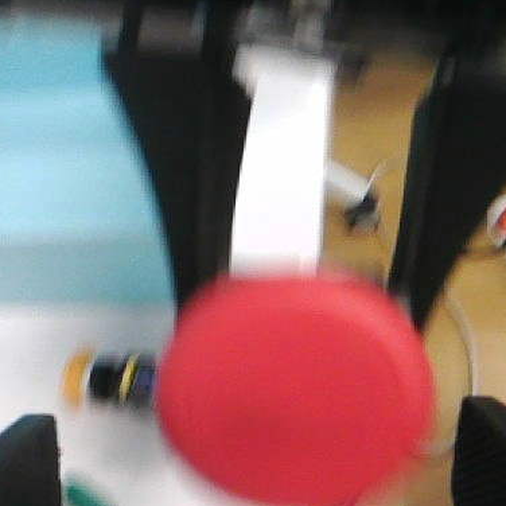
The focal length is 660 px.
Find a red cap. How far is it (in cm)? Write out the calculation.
Position in the image: (296, 386)
Edges: (252, 503), (349, 276)
Apparent size = √((349 − 252)² + (503 − 276)²) = 247 px
Actual size ≈ 3.3 cm
Distance from the camera = focal length × actual size ÷ apparent size = 660 × 3.3 ÷ 247 = 8.8 cm
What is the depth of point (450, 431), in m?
1.128
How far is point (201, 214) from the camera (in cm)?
12.7
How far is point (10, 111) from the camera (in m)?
0.575
